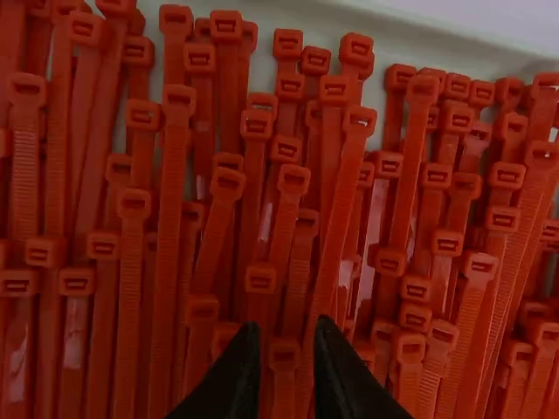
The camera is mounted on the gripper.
* **farther from camera (point x=536, y=282 vs point x=209, y=72):** point x=536, y=282
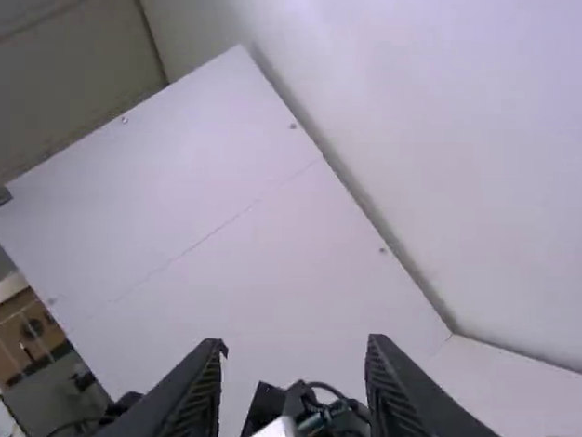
* **farther from camera (point x=408, y=194 vs point x=265, y=411):** point x=408, y=194
